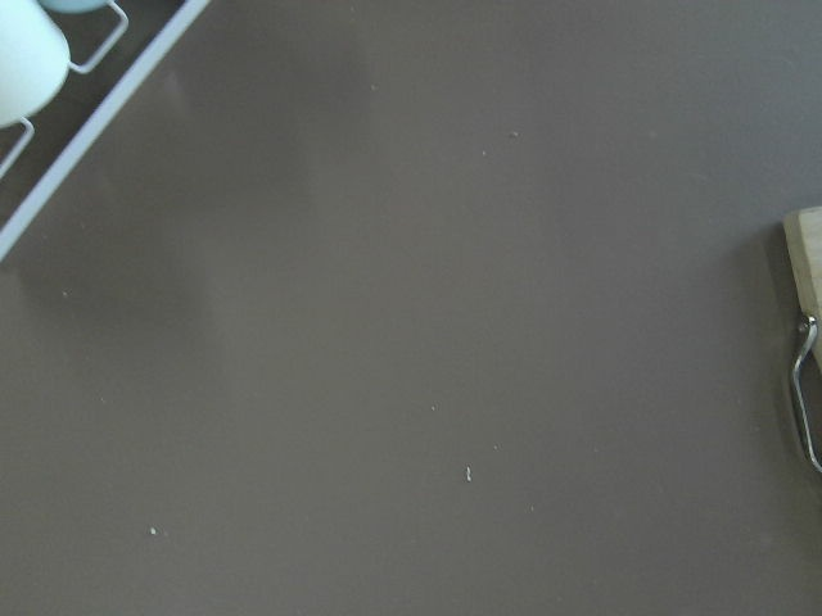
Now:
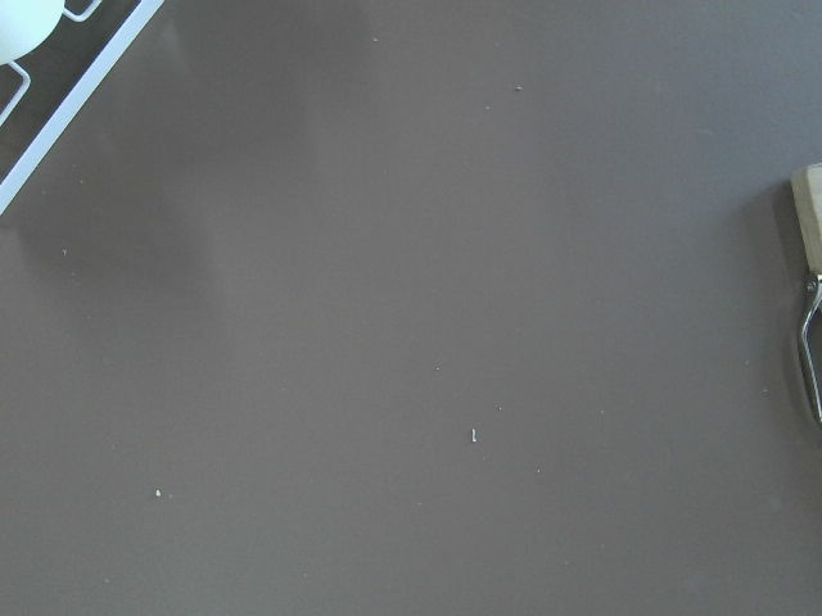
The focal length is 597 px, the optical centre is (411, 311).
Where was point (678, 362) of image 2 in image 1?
[672, 403]
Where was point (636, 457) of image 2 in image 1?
[631, 497]
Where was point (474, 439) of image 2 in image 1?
[469, 478]
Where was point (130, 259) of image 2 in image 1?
[131, 304]
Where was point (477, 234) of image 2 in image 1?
[472, 277]
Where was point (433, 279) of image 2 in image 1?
[429, 321]
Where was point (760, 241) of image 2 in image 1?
[752, 283]
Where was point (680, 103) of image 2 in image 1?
[671, 147]
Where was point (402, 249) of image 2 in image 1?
[399, 292]
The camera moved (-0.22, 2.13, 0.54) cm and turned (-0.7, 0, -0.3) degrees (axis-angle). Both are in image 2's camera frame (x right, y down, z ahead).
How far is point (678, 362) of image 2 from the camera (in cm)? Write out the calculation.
Match in image 1: (672, 403)
Lens distortion: small
With the camera's turn undone = (672, 403) rotated by (0.7, 0, 0.3) degrees = (671, 397)
Parallax in y = 397 − 362 = 35 px
Pixels from centre = 397 − 311 = 86 px
Depth = (focal length × move down − pixels from centre × move ahead) ÷ parallax = (597 × 2.13 − 86 × 0.54) ÷ 35 = (1271.61 − 46.44) ÷ 35 = 1225.17 ÷ 35 = 35.0 cm
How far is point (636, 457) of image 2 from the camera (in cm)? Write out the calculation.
Match in image 1: (631, 497)
Lens distortion: small
With the camera's turn undone = (631, 497) rotated by (0.7, 0, 0.3) degrees = (629, 490)
Parallax in y = 490 − 457 = 33 px
Pixels from centre = 490 − 311 = 179 px
Depth = (focal length × move down − pixels from centre × move ahead) ÷ parallax = (597 × 2.13 − 179 × 0.54) ÷ 33 = (1271.61 − 96.66) ÷ 33 = 1174.95 ÷ 33 = 35.6 cm
